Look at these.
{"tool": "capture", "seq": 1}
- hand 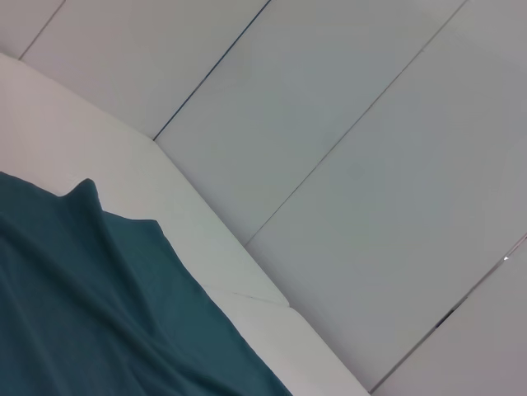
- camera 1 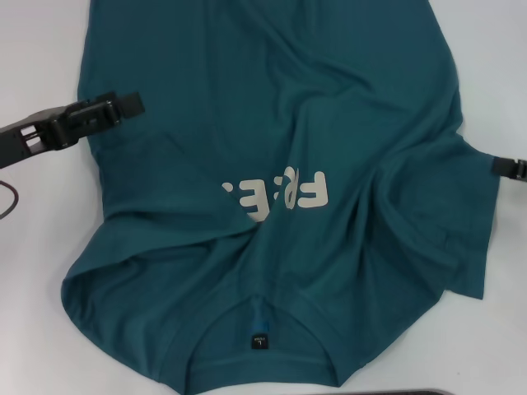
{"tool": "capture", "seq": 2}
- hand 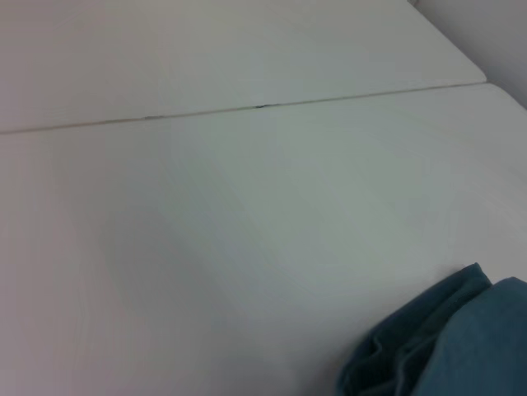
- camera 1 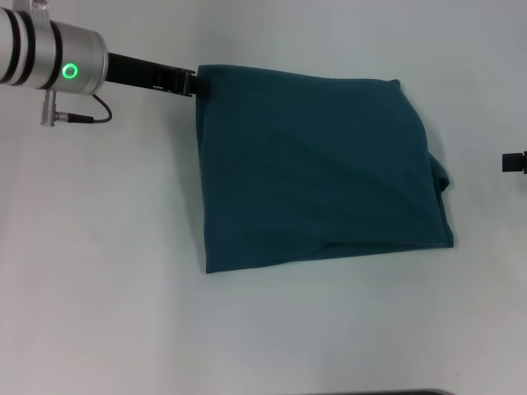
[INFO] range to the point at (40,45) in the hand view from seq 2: 36 centimeters
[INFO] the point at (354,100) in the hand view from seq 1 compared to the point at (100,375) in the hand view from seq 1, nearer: The point at (100,375) in the hand view from seq 1
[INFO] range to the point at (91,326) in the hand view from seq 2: 24 centimeters
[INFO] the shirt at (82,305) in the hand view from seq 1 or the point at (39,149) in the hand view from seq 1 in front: The shirt at (82,305) in the hand view from seq 1
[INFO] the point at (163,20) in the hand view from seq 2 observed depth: 46 centimeters
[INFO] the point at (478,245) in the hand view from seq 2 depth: 43 centimeters
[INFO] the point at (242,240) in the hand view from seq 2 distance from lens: 32 centimeters
